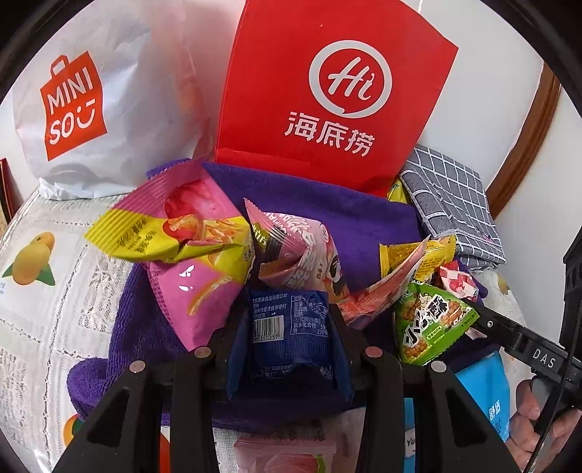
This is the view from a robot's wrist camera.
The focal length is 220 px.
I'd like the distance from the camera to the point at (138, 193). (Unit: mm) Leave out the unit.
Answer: 80
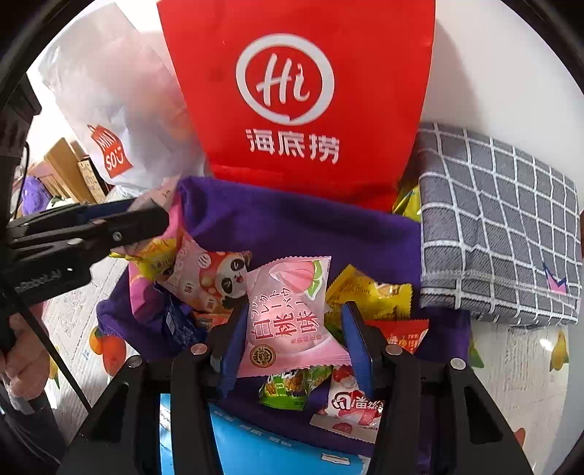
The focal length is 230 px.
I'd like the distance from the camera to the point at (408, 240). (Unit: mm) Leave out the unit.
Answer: 205
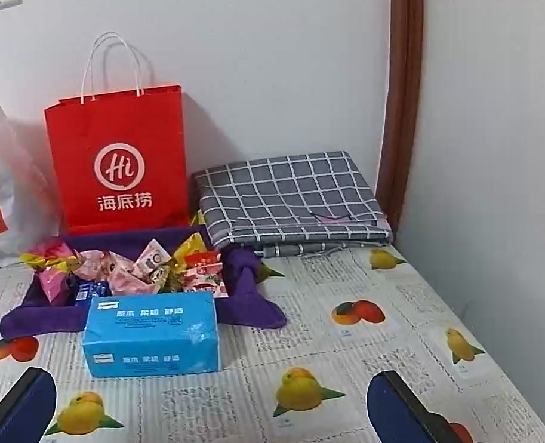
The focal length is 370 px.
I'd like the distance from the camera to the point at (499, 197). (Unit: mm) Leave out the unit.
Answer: 568
